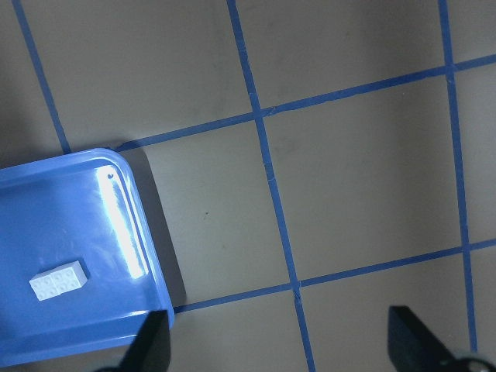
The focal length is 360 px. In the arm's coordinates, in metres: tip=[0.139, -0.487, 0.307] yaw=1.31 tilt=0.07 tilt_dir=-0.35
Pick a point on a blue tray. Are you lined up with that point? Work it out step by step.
Blue tray: at (71, 208)
Where the gripper would land: (260, 188)
Offset right in the image: about -0.249 m
Offset up in the image: about -0.022 m
Image right, in the arm's axes = (cos(yaw), sin(yaw)) = (cos(1.31), sin(1.31)) = (0.258, 0.966)
Image up, in the arm's axes = (-sin(yaw), cos(yaw)) = (-0.966, 0.258)
Move = offset right * image right + offset up * image up = -0.249 * (0.258, 0.966) + (-0.022) * (-0.966, 0.258) = (-0.043, -0.246) m
Target = tip + move = (0.139, -0.487) + (-0.043, -0.246) = (0.096, -0.733) m
Length of the move = sqrt((-0.043)^2 + (-0.246)^2) = 0.250 m
Lined up (within 0.02 m)? 0.250 >= 0.02, so no
